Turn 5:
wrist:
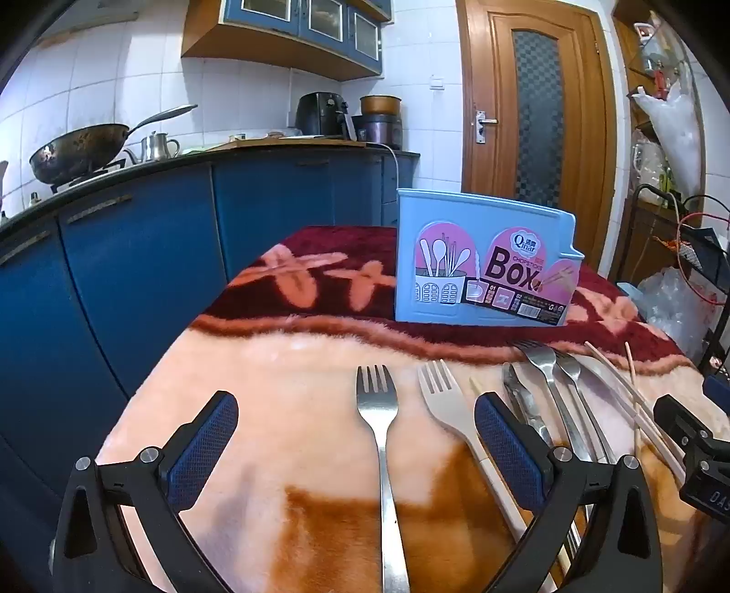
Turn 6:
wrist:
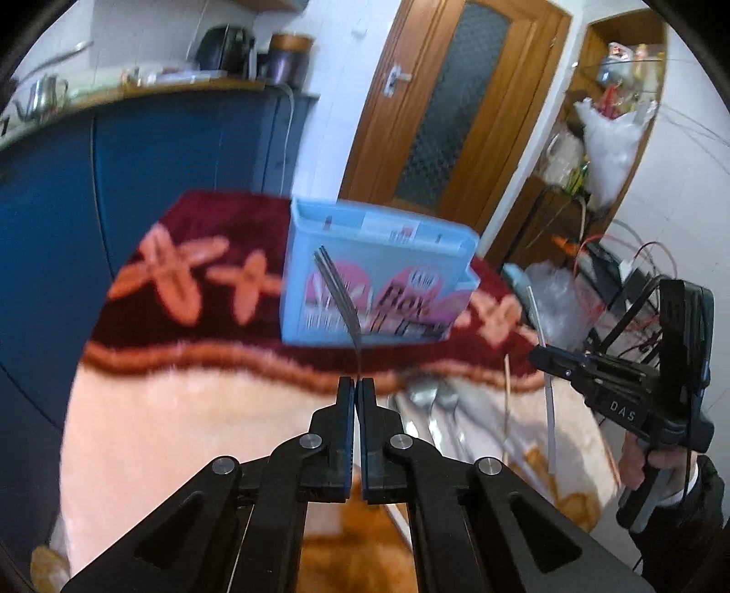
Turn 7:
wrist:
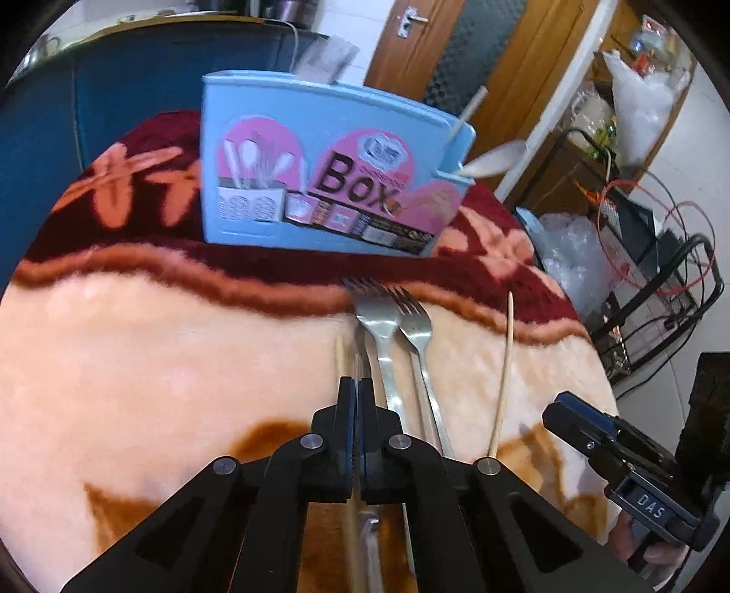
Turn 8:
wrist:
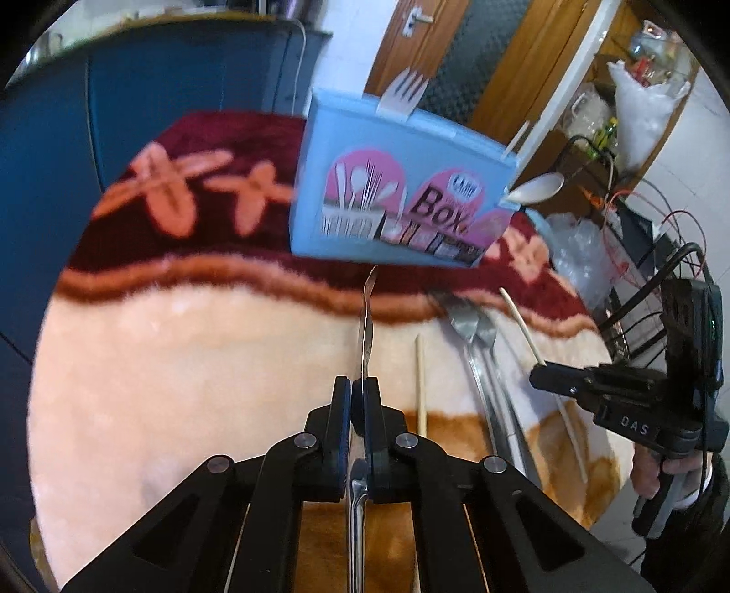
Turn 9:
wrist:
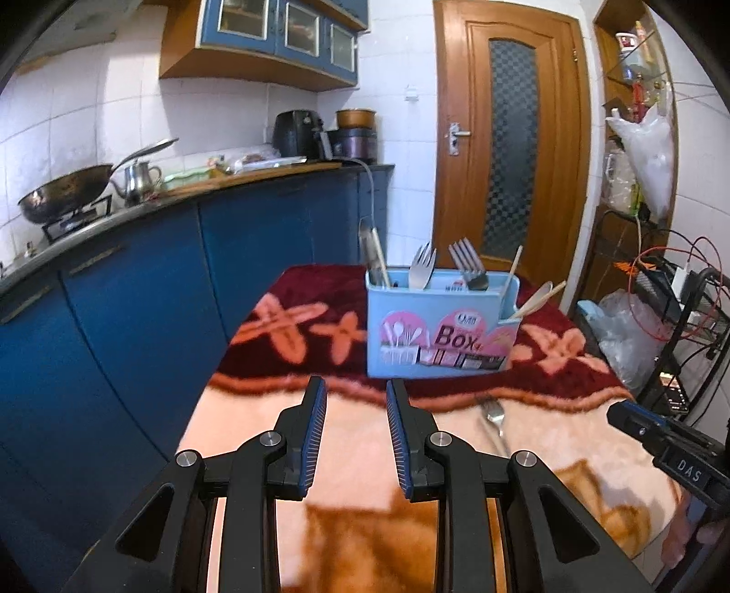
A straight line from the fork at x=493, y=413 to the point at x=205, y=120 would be 140.5 centimetres long.
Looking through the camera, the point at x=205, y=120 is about 89.2 centimetres away.
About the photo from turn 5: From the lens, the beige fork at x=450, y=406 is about 16.1 centimetres away.
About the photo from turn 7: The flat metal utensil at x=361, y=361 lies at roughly 15.3 centimetres from the camera.
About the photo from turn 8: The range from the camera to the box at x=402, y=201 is 17.9 centimetres.
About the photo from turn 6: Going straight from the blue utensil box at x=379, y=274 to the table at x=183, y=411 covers 18.5 centimetres.
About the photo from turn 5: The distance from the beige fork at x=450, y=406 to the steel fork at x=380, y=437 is 4.9 centimetres.
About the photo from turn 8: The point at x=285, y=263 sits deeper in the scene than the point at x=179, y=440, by 8.2 centimetres.
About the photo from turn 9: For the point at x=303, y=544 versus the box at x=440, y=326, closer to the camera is the point at x=303, y=544.
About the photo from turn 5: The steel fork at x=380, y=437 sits 14.2 centimetres from the camera.
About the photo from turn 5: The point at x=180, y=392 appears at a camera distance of 16.8 centimetres.
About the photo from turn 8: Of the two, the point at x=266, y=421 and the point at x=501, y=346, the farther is the point at x=501, y=346.
